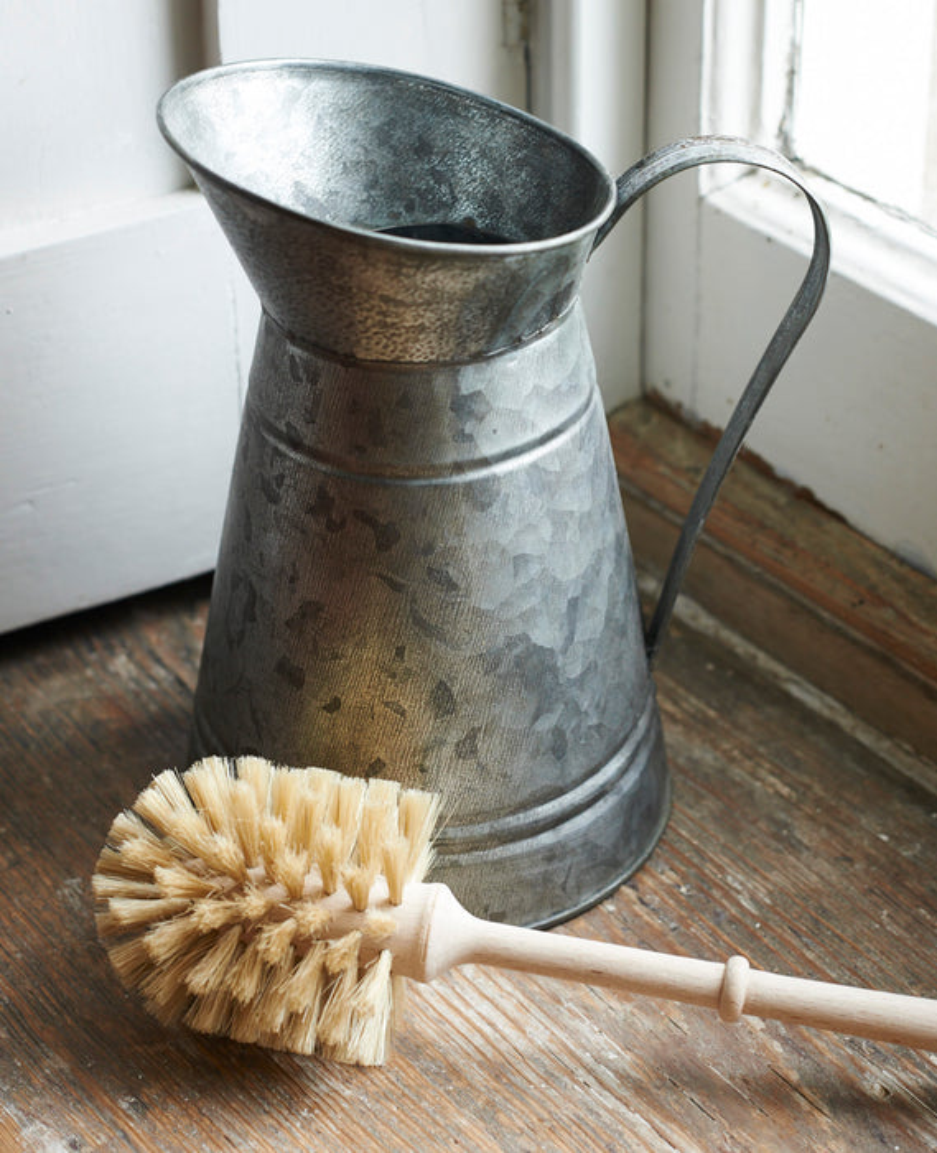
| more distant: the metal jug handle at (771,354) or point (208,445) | Point (208,445). |
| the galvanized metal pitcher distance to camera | 70.3 centimetres. |
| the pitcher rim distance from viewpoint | 64.9 centimetres. |
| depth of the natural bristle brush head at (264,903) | 69.6 centimetres. |
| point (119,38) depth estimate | 80.0 centimetres. |
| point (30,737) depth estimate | 85.8 centimetres. |
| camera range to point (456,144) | 74.7 centimetres. |
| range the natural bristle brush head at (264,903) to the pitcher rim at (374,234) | 19.3 centimetres. |
